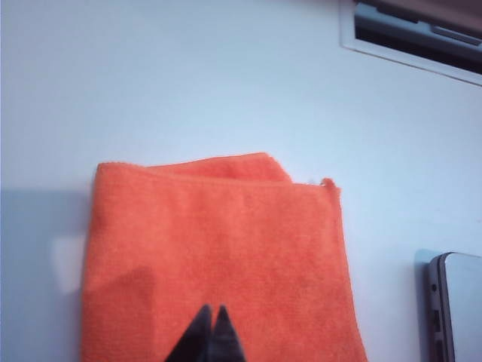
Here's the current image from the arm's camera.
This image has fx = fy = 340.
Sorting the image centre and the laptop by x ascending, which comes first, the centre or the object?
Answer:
the centre
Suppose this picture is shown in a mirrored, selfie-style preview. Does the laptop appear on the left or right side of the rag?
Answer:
left
